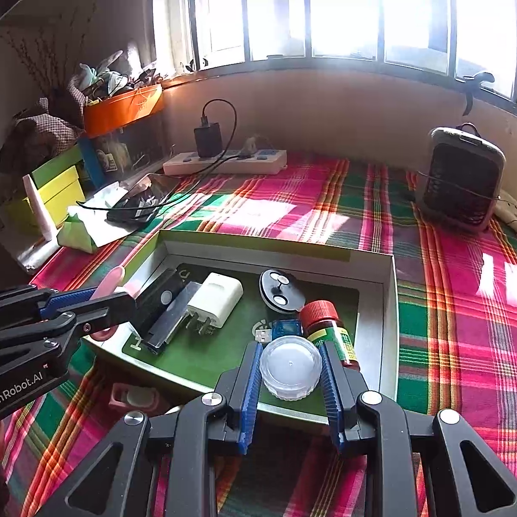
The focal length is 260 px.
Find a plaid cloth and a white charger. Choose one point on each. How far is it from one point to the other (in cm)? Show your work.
Plaid cloth: pixel (480, 339), depth ≈ 18.8 cm
White charger: pixel (215, 301), depth ≈ 20.3 cm
Offset across the image ≈ 23.8 cm
Depth offset = 20.3 - 18.8 = 1.5 cm
Total distance = √(offset across the image² + depth offset²) = √(23.8² + 1.5²) = 23.8 cm
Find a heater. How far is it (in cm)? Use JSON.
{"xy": [459, 178], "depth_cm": 26.3}
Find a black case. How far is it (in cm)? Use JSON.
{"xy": [162, 301], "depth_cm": 21.1}
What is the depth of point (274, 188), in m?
0.39
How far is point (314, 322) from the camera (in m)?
0.17
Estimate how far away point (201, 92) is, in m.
0.48
